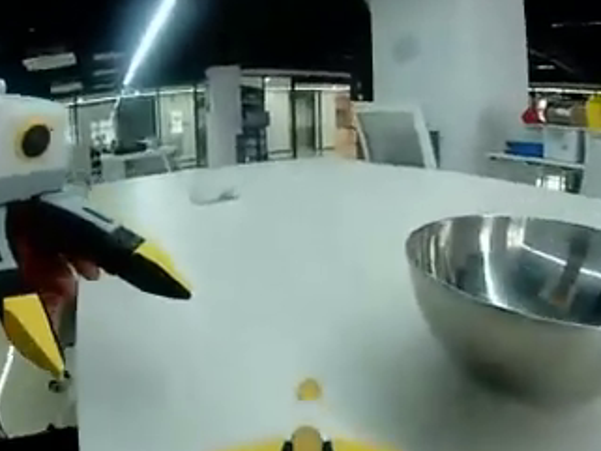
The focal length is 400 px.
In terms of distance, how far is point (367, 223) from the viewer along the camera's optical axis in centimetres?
66.1

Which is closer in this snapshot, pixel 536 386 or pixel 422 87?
pixel 536 386

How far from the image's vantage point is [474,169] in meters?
2.865

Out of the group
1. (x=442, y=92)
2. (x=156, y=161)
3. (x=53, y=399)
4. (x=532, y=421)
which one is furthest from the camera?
(x=156, y=161)

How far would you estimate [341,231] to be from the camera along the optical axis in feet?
2.022

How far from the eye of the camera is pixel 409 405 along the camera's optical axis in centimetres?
21.7

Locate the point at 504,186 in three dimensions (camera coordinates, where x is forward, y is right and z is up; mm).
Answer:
(1048, 596, 123)

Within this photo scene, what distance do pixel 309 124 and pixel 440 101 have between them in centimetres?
365.1

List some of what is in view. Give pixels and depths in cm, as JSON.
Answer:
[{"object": "white pillar", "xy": [450, 45], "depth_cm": 274.2}, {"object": "stainless steel bowl", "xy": [549, 298], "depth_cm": 24.3}, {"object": "small yellow candy", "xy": [306, 446], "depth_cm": 10.8}]

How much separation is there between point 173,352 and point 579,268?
0.319m

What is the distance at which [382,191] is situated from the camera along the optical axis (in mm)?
963

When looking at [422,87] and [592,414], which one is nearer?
[592,414]

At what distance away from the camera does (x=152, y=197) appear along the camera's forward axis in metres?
1.053

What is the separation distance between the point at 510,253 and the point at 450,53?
9.898ft

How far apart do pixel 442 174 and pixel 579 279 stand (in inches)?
43.02

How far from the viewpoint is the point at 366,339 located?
0.976 feet

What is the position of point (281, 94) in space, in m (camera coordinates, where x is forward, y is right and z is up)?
(6.452, -0.320, 2.227)

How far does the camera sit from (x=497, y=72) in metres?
2.867
